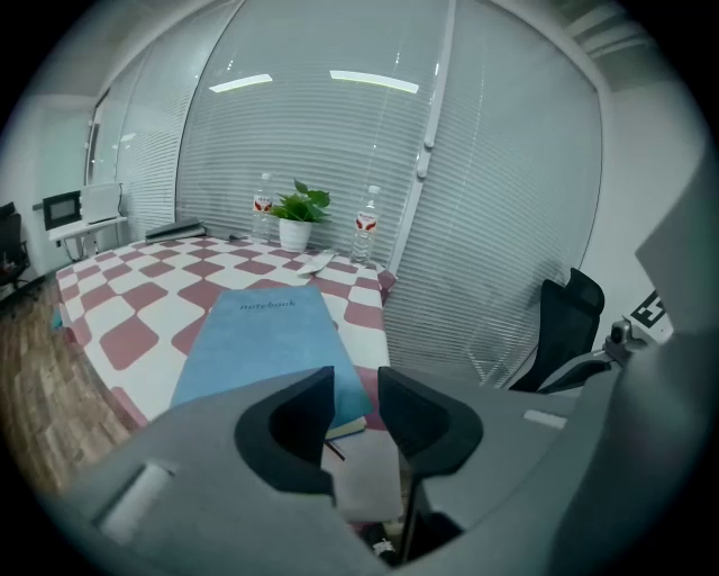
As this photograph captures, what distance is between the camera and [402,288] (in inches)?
25.78

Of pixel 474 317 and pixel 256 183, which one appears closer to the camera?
pixel 256 183

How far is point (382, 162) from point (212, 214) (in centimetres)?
71.9

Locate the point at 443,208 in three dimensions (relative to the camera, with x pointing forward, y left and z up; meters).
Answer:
(0.533, -0.296, 0.273)

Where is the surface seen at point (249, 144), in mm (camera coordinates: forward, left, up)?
(462, 411, 534)

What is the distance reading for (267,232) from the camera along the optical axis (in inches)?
20.91

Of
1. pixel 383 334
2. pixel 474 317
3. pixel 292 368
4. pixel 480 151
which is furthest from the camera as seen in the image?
pixel 474 317

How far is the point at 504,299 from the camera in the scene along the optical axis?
0.652 m

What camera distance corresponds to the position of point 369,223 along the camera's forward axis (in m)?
0.439

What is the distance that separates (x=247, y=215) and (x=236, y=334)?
2.014 ft

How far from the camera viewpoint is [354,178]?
51.8 centimetres

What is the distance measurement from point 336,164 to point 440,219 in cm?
41.0

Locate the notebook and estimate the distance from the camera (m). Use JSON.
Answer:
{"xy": [269, 339], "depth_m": 0.160}

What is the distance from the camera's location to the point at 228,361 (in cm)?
12.2

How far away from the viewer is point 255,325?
0.564ft

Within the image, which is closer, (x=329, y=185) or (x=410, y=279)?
(x=329, y=185)

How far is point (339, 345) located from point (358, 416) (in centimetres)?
7.5

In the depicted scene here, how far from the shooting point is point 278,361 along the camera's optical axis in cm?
13.9
